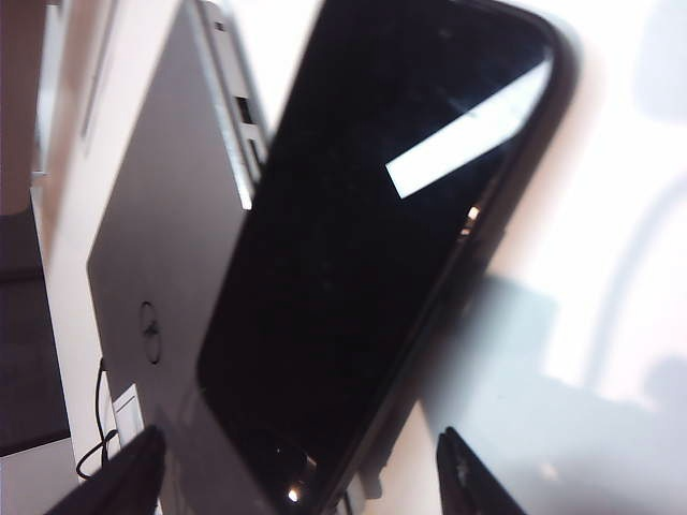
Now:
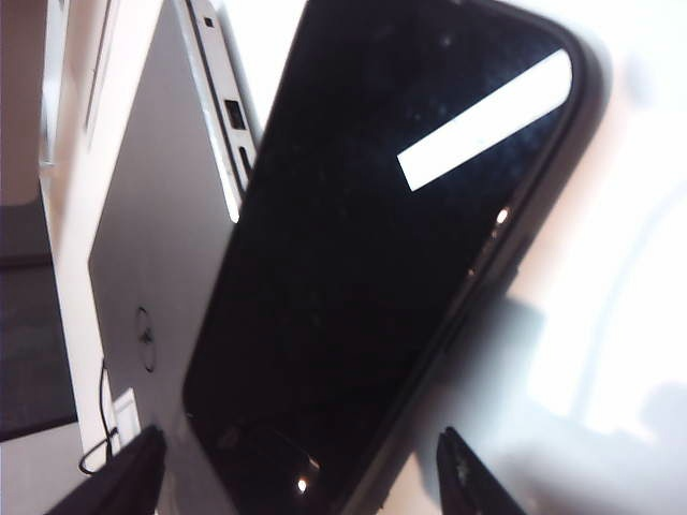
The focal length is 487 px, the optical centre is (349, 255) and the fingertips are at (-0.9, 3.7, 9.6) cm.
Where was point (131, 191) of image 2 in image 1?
[137, 190]
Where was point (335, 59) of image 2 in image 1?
[345, 53]
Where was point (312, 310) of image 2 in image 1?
[324, 277]
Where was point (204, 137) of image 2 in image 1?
[216, 132]
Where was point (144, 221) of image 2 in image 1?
[151, 217]
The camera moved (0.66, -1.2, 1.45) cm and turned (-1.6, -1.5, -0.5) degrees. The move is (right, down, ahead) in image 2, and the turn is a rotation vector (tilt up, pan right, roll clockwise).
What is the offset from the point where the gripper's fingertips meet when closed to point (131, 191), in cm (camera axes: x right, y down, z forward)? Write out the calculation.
Same point in image 1: (137, 190)
Lens distortion: small
Without the rotation = (137, 190) rotated by (1.6, 1.5, 0.5) degrees = (152, 175)
Disparity in x = 152 - 131 = 21 px
Pixels from centre = 152 - 349 = -197 px
Depth = (focal length * move right - pixels from centre * move ahead) / disparity = (487 * 0.66 - (-197) * 1.45) / 21 = (321.42 - (-285.65)) / 21 = 607.07 / 21 = 28.9 cm
Right of the camera = (x - centre x) * depth / focal length = (131 - 349) * 28.9 / 487 = -12.9 cm
Down from the camera = (y - centre y) * depth / focal length = (191 - 255) * 28.9 / 487 = -3.8 cm
From the fingertips = (right, down, depth) - fingertips = (-12.9, -3.8, 28.9) - (-0.9, 3.7, 9.6) = (-12.0, -7.5, 19.3) cm
Would closing now pinch that exact spot? no
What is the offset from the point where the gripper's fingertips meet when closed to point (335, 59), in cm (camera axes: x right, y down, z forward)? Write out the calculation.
Same point in image 1: (345, 53)
Lens distortion: small
Without the rotation = (345, 53) rotated by (1.6, 1.5, 0.5) degrees = (360, 37)
Disparity in x = 360 - 335 = 25 px
Pixels from centre = 360 - 349 = 11 px
Depth = (focal length * move right - pixels from centre * move ahead) / disparity = (487 * 0.66 - 11 * 1.45) / 25 = (321.42 - 15.95) / 25 = 305.47 / 25 = 12.2 cm
Right of the camera = (x - centre x) * depth / focal length = (335 - 349) * 12.2 / 487 = -0.4 cm
Down from the camera = (y - centre y) * depth / focal length = (59 - 255) * 12.2 / 487 = -4.9 cm
From the fingertips = (right, down, depth) - fingertips = (-0.4, -4.9, 12.2) - (-0.9, 3.7, 9.6) = (0.5, -8.6, 2.6) cm
Would closing now pinch that exact spot? no
